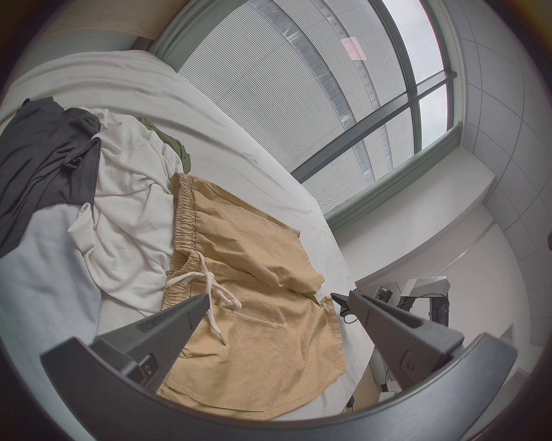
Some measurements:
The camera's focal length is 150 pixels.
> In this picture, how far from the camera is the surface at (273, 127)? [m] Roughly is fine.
1.11 m
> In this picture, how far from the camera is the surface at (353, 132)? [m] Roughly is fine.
1.19 m
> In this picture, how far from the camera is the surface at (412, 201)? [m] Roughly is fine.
1.56 m
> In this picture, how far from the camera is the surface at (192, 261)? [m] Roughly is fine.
0.16 m
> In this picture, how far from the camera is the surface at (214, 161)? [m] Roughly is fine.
0.40 m
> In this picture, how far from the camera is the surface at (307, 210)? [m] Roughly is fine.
0.99 m
